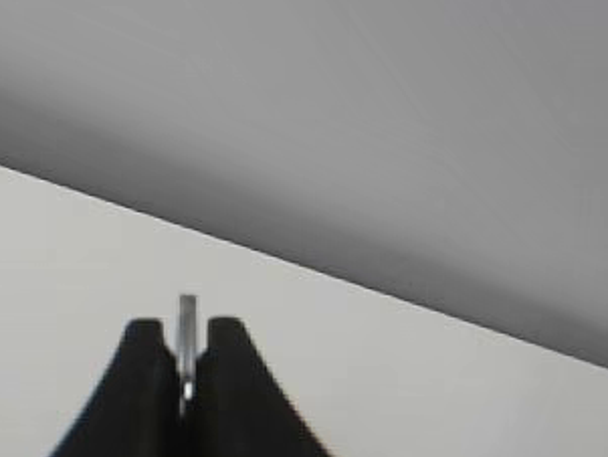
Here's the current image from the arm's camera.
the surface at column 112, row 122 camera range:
44.6 centimeters.
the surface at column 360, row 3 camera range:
32.9 centimeters.
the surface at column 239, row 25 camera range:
36.1 centimeters.
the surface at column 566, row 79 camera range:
31.6 centimeters.
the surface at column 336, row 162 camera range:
39.8 centimeters.
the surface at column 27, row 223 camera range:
40.7 centimeters.
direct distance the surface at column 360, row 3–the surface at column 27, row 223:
17.2 centimeters.
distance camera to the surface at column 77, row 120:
45.9 centimeters.
